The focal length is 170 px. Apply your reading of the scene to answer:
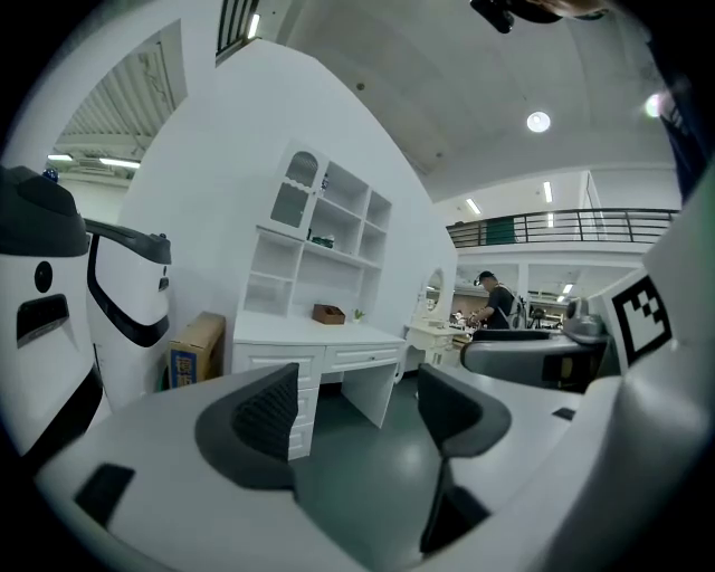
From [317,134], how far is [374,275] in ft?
4.626

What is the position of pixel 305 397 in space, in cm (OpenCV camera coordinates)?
(-25.6, 52.8, 69.1)

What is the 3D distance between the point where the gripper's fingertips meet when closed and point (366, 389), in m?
1.421

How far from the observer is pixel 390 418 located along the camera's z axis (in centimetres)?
123.0

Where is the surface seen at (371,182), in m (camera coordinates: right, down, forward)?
(0.119, -1.062, 1.582)

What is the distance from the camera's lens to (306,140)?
116.5 centimetres

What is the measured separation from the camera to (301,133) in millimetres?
1128

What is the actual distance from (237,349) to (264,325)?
24.1 cm

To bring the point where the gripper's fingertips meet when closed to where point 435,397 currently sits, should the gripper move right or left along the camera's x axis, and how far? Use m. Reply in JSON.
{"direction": "right", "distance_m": 0.029}

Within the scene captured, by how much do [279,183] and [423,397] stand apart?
3.725 ft

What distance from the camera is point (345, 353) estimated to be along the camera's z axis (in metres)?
0.817

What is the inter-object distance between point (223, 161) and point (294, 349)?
4.591 ft

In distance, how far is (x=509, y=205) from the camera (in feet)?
11.909

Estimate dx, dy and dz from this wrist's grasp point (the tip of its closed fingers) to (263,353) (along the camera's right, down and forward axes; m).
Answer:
(-0.384, 0.212, 0.467)

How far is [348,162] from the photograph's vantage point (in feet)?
4.614

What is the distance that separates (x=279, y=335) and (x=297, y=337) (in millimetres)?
79

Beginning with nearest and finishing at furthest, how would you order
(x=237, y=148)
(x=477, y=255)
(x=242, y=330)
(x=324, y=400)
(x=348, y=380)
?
1. (x=242, y=330)
2. (x=237, y=148)
3. (x=324, y=400)
4. (x=348, y=380)
5. (x=477, y=255)

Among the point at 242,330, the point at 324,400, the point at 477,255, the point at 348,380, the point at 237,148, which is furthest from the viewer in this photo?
the point at 477,255

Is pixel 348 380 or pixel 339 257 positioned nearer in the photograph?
pixel 339 257

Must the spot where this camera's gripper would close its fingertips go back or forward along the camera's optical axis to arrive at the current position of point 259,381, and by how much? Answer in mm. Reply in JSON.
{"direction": "back", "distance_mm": 54}

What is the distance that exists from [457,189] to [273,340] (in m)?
5.610

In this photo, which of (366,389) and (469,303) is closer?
(366,389)

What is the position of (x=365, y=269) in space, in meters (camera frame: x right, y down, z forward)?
(0.056, -0.148, 1.585)

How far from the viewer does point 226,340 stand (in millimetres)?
989

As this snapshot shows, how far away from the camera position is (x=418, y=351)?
2208 mm

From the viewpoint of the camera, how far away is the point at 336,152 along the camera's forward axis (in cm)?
133.2

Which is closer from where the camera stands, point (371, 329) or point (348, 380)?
point (371, 329)
